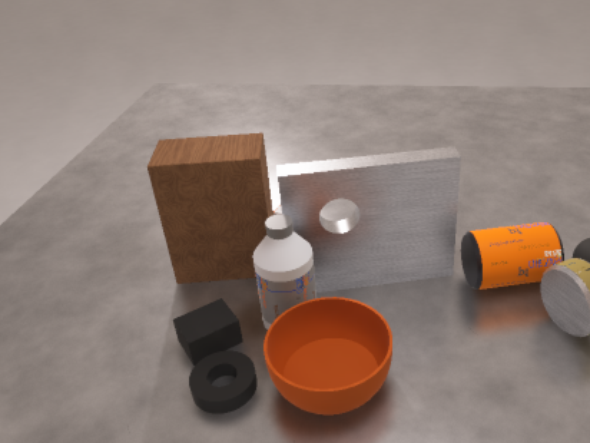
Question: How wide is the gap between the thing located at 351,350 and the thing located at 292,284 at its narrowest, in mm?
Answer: ~5 mm

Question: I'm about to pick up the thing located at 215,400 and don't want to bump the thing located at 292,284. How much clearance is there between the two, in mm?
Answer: ~55 mm

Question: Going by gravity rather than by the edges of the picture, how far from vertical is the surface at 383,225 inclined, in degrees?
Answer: ~0°

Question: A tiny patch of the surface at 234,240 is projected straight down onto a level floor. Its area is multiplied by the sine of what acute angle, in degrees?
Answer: ~0°

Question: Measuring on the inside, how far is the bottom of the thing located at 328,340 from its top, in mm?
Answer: ~50 mm

